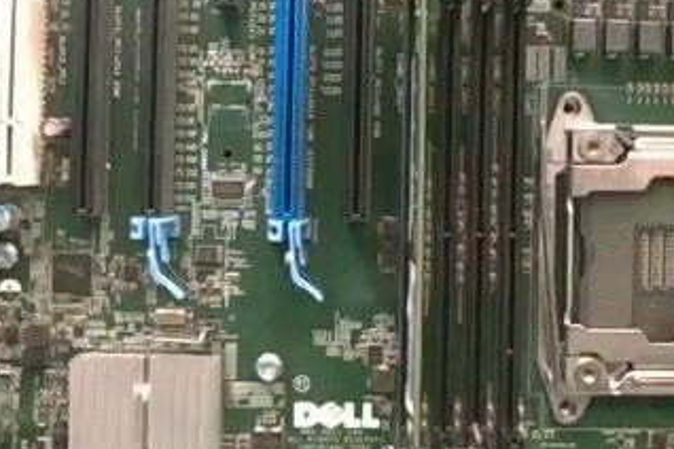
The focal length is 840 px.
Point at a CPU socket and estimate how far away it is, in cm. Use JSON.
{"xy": [655, 240], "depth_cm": 26.1}
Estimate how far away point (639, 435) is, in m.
0.261
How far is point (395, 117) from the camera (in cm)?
26.2
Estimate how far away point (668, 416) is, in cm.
26.2
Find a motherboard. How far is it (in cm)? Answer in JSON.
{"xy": [482, 121], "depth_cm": 25.9}
